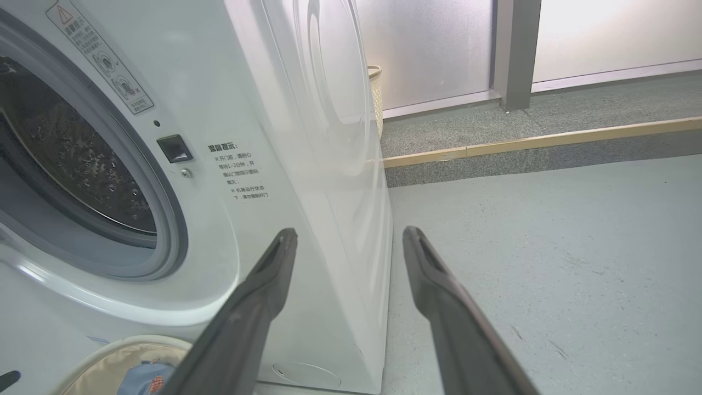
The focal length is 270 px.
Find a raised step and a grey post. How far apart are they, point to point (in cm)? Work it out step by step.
Raised step: pixel (604, 105), depth: about 86.6 cm
Grey post: pixel (515, 55), depth: about 88.4 cm
Offset across the image: about 34.0 cm
Depth offset = 88.4 - 86.6 = 1.8 cm
Total distance = sqrt(offset across the image^2 + depth offset^2) = sqrt(34.0^2 + 1.8^2) = 34.0 cm
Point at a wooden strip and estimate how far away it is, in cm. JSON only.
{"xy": [538, 142], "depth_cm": 81.6}
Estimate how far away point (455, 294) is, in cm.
7.8
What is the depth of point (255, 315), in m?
0.072
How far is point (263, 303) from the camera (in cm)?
7.6
